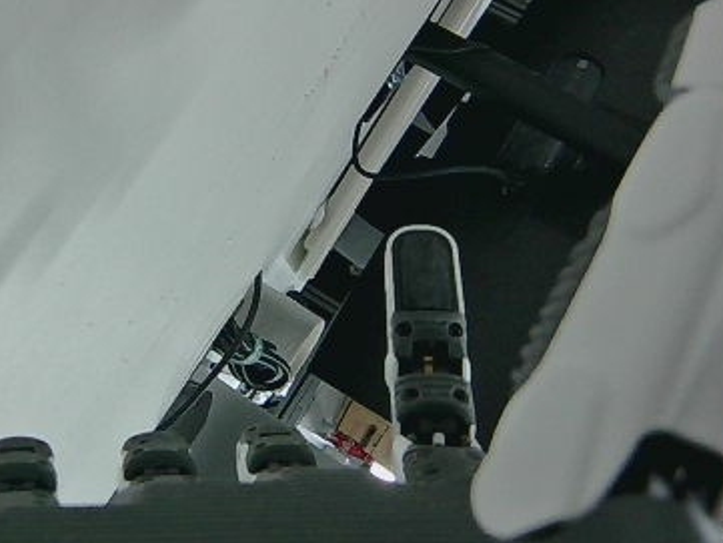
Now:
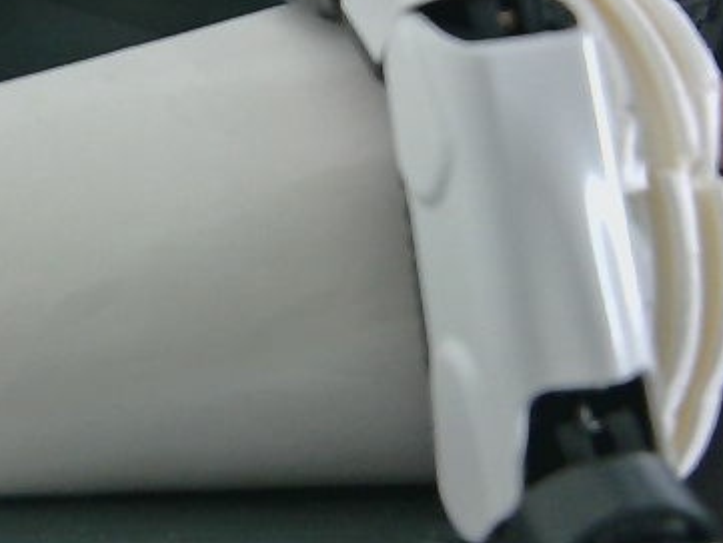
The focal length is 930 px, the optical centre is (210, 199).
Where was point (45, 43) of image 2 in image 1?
[538, 256]
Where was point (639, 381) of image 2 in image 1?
on the gripper
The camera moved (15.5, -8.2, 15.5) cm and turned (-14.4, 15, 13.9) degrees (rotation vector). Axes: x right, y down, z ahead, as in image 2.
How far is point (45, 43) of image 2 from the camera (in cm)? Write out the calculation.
Same point in image 1: (538, 256)
Lens distortion: small
With the camera's turn undone = (538, 256) rotated by (14.4, -15, -13.9) degrees = (264, -25)
Disparity in x = 264 − 45 = 219 px
Pixels from centre = 264 − 210 = 54 px
Depth = (focal length × move right − pixels from centre × move ahead) ÷ disparity = (930 × 15.5 − 54 × 15.5) ÷ 219 = (14415 − 837) ÷ 219 = 13578 ÷ 219 = 62.0 cm
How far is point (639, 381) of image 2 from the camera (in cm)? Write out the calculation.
Same point in image 1: it moves with the camera, so can't triangulate
Estimated depth ≈ 9.2 cm
